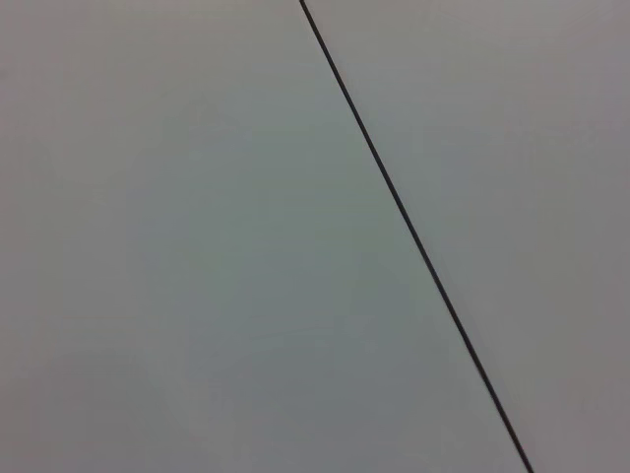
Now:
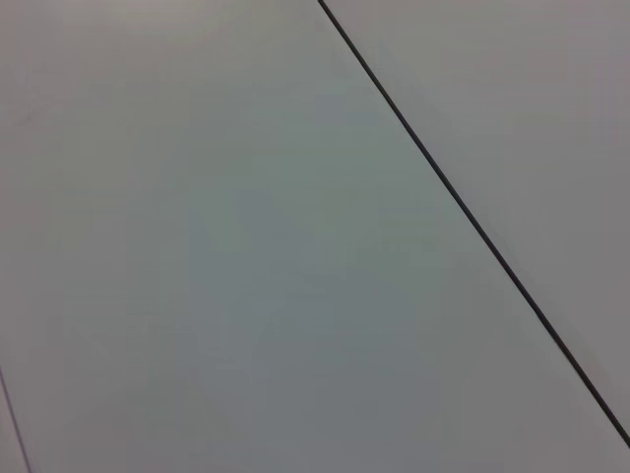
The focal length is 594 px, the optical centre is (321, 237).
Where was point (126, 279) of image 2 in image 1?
[78, 256]
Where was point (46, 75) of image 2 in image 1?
[22, 38]
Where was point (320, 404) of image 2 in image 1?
[253, 402]
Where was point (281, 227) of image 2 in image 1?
[238, 225]
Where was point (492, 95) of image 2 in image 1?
[454, 128]
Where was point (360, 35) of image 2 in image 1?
[339, 50]
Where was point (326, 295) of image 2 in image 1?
[272, 297]
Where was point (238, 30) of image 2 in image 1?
[221, 24]
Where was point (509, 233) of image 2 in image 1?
[451, 262]
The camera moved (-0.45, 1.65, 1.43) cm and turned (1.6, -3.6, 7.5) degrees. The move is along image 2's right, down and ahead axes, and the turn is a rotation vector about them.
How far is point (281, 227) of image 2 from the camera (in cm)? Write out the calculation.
Same point in image 1: (238, 225)
Lens distortion: small
Corrected for the turn = (238, 225) rotated by (-1.6, 3.6, -7.5) degrees = (276, 250)
Disparity in y = 250 - 227 = 23 px
Pixels from centre = 250 - 237 = 13 px
Depth = (focal length * move down - pixels from centre * move ahead) / disparity = (594 * 1.65 - 13 * 1.43) / 23 = (980.1 - 18.59) / 23 = 961.51 / 23 = 41.8 cm
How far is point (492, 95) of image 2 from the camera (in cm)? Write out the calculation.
Same point in image 1: (454, 128)
Lens distortion: small
Corrected for the turn = (454, 128) rotated by (-1.6, 3.6, -7.5) degrees = (478, 124)
Disparity in y = 124 - 95 = 29 px
Pixels from centre = 124 - 237 = -113 px
Depth = (focal length * move down - pixels from centre * move ahead) / disparity = (594 * 1.65 - (-113) * 1.43) / 29 = (980.1 - (-161.59)) / 29 = 1141.69 / 29 = 39.4 cm
